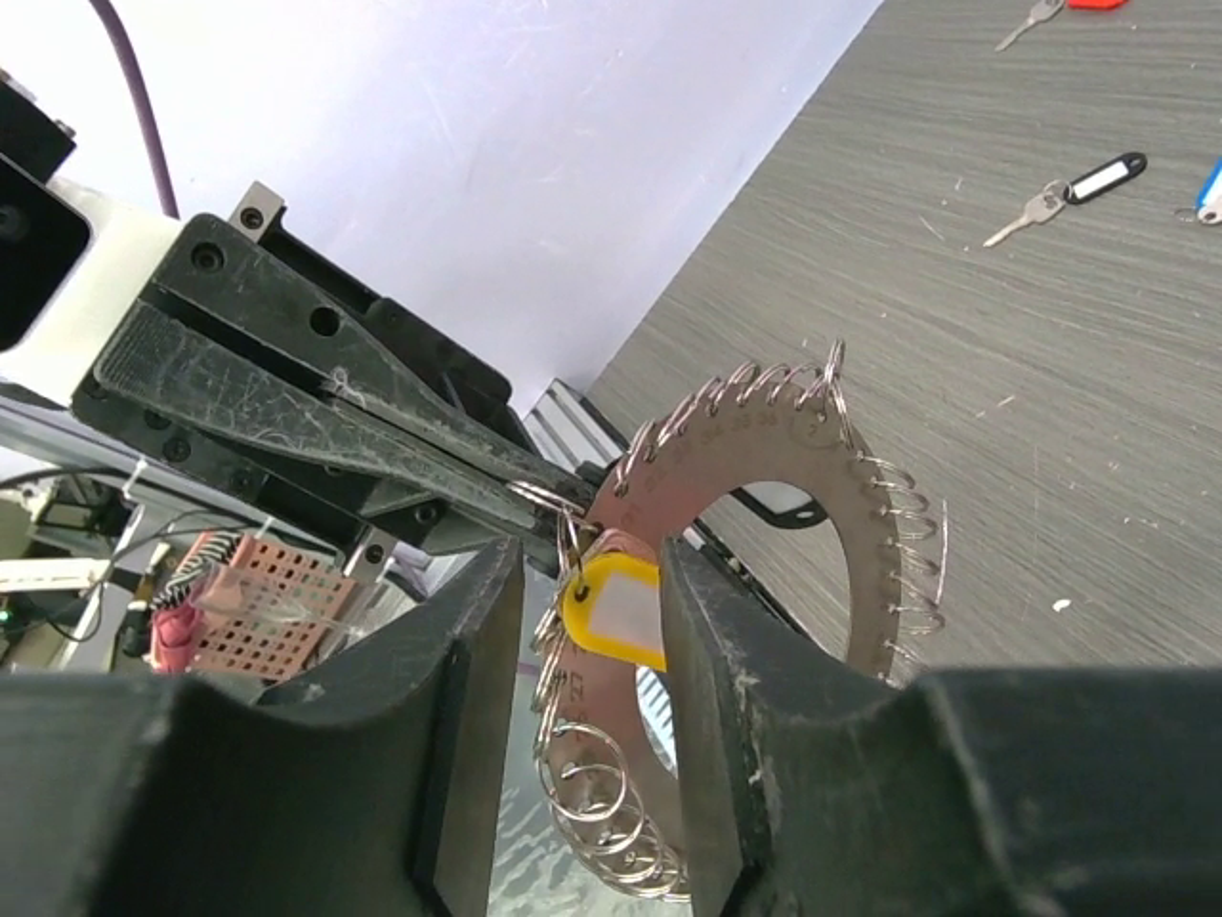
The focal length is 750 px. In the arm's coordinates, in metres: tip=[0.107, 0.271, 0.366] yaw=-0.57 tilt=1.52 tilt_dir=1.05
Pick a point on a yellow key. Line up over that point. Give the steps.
Yellow key: at (608, 602)
Going straight down, the gripper lands at: (612, 568)
Gap right in the image ≈ -0.005 m
Gap up in the image ≈ -0.005 m
Image right, in the arm's axes = (cos(yaw), sin(yaw)) = (cos(-0.57), sin(-0.57)) = (0.842, -0.540)
Image up, in the arm's axes = (-sin(yaw), cos(yaw)) = (0.540, 0.842)
Move = gap right · image right + gap up · image up = -0.005 · (0.842, -0.540) + (-0.005) · (0.540, 0.842) = (-0.007, -0.002) m
Target = tip + move = (0.107, 0.271) + (-0.007, -0.002) = (0.100, 0.269) m
Length of the move = √((-0.007)² + (-0.002)²) = 0.007 m
Lined up before moving (within 0.02 m)? 0.007 < 0.02, so yes
